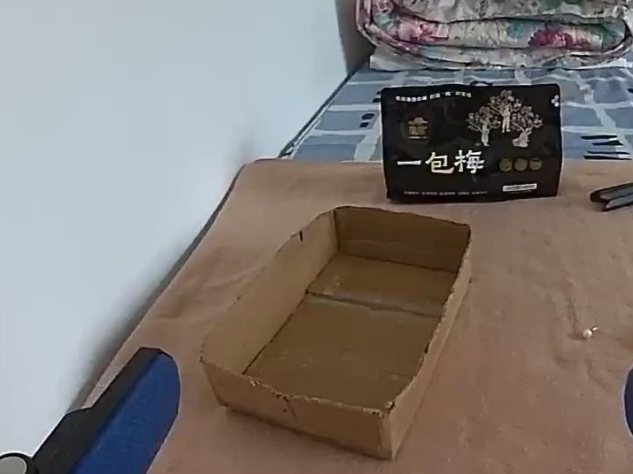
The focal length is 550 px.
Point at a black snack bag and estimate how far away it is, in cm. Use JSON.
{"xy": [451, 140], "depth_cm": 68.8}
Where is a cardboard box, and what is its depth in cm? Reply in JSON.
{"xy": [333, 340], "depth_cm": 49.0}
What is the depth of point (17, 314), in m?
0.375
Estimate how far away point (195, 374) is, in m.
0.458
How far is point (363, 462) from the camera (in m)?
0.375
